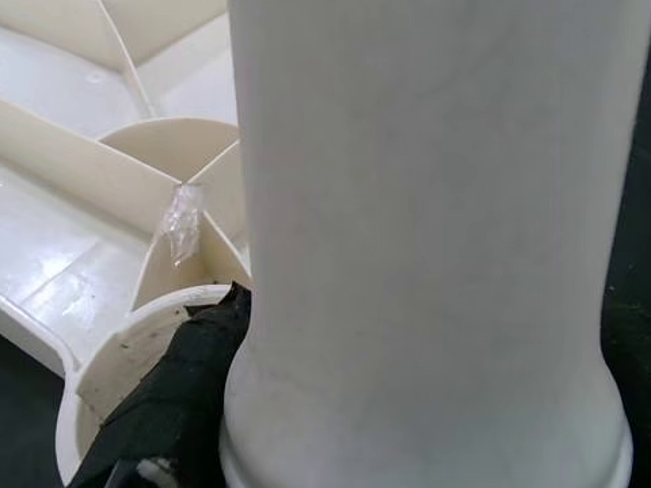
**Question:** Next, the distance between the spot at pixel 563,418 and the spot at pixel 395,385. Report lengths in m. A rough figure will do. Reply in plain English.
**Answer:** About 0.02 m.

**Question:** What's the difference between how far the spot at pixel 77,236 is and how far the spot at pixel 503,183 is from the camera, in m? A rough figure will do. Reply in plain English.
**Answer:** Estimated 0.18 m.

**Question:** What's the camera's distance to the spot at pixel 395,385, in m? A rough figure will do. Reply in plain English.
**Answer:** I'd estimate 0.05 m.

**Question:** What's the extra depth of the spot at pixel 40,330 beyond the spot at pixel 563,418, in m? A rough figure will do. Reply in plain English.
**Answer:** Looks like 0.12 m.

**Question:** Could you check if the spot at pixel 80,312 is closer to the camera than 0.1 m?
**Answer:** No.

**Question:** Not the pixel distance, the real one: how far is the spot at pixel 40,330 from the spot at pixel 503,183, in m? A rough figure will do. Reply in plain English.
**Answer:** I get 0.17 m.

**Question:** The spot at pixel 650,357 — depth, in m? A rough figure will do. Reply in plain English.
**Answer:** Approximately 0.06 m.

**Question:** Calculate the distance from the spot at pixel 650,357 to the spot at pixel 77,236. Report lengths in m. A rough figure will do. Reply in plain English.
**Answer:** I'd say 0.22 m.

